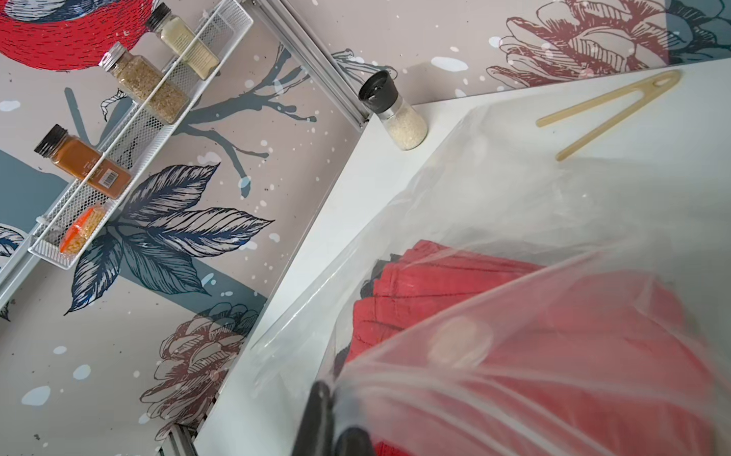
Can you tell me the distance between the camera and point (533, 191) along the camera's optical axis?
0.452m

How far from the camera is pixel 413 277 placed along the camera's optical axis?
0.386m

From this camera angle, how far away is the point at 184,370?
2.158ft

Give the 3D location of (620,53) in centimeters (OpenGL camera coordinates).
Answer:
(32.9, 21.4, -47.2)

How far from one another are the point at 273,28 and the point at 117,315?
58.8cm

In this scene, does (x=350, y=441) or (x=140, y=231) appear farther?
(x=140, y=231)

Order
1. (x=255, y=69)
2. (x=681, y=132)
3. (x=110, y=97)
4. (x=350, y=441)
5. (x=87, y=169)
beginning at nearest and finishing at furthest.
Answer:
(x=350, y=441)
(x=681, y=132)
(x=87, y=169)
(x=110, y=97)
(x=255, y=69)

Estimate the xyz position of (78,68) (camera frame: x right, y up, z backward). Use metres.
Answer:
(-0.448, 0.232, -0.472)

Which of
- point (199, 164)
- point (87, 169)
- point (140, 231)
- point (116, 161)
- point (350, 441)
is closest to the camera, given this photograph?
point (350, 441)

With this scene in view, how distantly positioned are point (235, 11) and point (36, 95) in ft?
1.055

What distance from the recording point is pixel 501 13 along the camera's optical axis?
49.9cm

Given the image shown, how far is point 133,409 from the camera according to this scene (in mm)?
606

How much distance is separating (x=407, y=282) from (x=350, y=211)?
28.9 cm

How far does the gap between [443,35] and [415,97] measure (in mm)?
156

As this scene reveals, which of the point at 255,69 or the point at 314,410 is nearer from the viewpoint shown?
the point at 314,410

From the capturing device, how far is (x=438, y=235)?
503mm

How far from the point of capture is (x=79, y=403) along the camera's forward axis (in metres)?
0.543

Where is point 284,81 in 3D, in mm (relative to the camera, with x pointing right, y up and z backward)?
(-175, 297, -709)

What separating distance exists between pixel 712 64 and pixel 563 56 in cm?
15.5

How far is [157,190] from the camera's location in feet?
1.893

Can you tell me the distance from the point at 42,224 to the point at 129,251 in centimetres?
13.8

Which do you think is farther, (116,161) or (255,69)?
(255,69)

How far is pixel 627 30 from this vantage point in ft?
1.470
